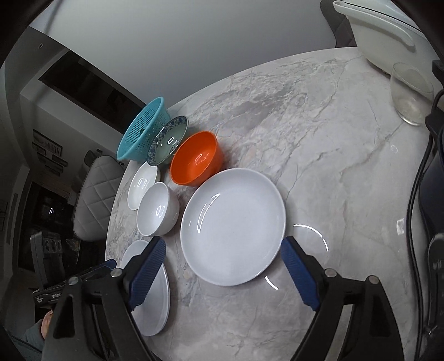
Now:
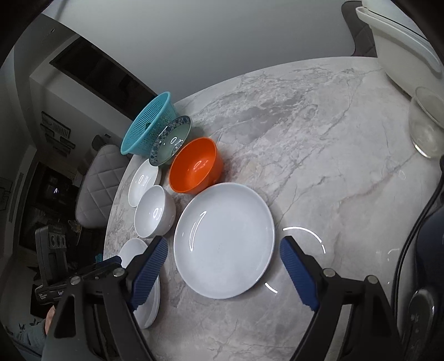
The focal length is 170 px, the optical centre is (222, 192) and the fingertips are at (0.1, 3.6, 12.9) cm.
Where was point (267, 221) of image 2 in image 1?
[275, 199]
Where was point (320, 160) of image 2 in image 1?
[316, 139]
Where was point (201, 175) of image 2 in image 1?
[203, 167]
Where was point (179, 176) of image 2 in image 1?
[180, 170]
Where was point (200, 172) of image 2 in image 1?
[201, 165]
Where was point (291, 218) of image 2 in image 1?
[297, 194]
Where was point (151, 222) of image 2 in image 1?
[154, 220]
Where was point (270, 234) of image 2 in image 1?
[281, 211]
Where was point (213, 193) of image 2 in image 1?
[218, 181]
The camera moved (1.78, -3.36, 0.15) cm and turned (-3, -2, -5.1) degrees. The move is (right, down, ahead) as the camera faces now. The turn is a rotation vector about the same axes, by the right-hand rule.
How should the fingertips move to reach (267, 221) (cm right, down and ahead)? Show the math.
Match in image 1: (275, 199)
Lens distortion: small
Without the rotation = (275, 199) rotated by (3, 2, 5.1) degrees = (281, 195)
Shift in y = 195 − 221 = -26 px
Pixels from centre = 195 − 192 = 3 px
Depth = (focal length × move down − pixels from centre × move ahead) / shift = (170 × (-3.36) − 3 × 0.15) / (-26) = (-571.2 − 0.45) / (-26) = -571.65 / (-26) = 22.0 cm
Right of the camera = (x − centre x) × depth / focal length = (267 − 222) × 22.0 / 170 = 5.8 cm
Down from the camera = (y − centre y) × depth / focal length = (221 − 192) × 22.0 / 170 = 3.8 cm
Offset = (right, down, depth) − fingertips = (5.8, 3.8, 22.0) − (0.1, 3.6, 12.9) = (5.7, 0.2, 9.1) cm
If I closed now, would that point be between the fingertips? no
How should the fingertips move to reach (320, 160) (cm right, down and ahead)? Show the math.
Match in image 1: (316, 139)
Lens distortion: too large to triangulate
Estimated depth ≈ 21.1 cm
Right of the camera ≈ 14.0 cm
Down from the camera ≈ -4.7 cm
Offset = (right, down, depth) − fingertips = (14.0, -4.7, 21.1) − (0.1, 3.6, 12.9) = (13.9, -8.3, 8.2) cm
If I closed now, would that point be between the fingertips? no
